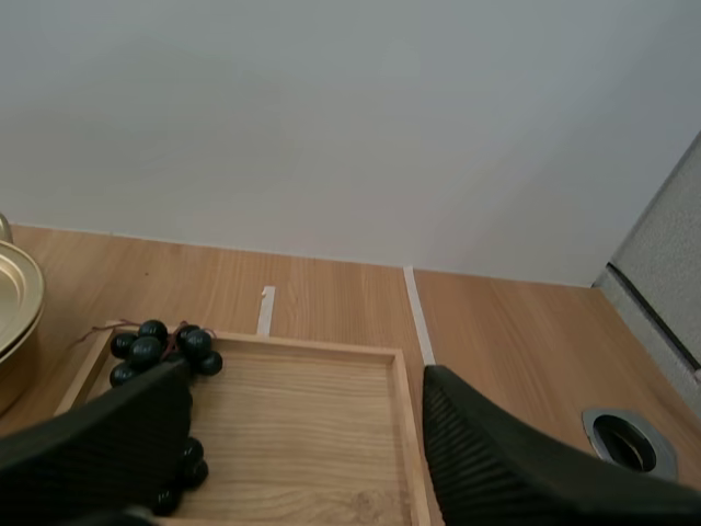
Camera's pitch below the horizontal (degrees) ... 38
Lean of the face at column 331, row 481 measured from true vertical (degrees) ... 90
